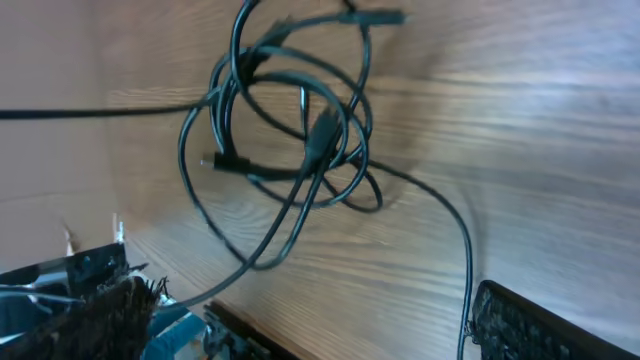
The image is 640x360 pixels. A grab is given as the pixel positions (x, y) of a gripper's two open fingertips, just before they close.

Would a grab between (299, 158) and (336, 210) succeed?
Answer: Yes

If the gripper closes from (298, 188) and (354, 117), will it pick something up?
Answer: Yes

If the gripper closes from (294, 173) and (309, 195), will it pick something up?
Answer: No

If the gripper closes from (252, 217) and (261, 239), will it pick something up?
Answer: No

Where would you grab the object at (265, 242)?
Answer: [[280, 203], [292, 222]]

